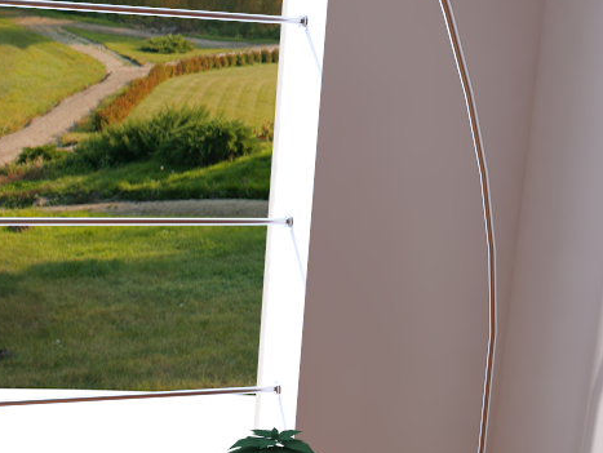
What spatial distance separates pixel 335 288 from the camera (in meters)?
2.20

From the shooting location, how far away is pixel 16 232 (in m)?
3.87

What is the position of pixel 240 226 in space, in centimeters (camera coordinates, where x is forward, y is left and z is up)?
(401, 21, 0)

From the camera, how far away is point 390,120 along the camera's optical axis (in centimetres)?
220

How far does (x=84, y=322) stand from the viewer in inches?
156

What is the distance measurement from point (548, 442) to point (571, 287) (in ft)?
1.01

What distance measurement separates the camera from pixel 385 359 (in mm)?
2274

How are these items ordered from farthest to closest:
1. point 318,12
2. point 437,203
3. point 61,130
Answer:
1. point 61,130
2. point 437,203
3. point 318,12

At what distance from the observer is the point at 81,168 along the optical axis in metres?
3.89

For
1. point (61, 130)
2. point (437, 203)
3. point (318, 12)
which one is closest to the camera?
point (318, 12)

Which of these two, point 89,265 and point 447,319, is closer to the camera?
point 447,319

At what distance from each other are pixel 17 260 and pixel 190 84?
84 centimetres

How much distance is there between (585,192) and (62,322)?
2256 millimetres

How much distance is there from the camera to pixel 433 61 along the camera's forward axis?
222 centimetres

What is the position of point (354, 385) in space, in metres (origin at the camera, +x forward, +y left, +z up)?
(2.25, -0.10, -0.31)

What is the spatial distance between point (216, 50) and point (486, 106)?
1.79 metres

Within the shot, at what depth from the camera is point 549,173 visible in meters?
2.28

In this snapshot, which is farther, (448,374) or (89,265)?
(89,265)

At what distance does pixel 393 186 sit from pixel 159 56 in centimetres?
185

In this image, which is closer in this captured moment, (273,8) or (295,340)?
(295,340)

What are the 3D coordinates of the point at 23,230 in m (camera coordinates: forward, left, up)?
(3.87, 0.95, -0.01)

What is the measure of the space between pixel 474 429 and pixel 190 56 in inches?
76.7

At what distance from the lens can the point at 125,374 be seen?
4020 millimetres
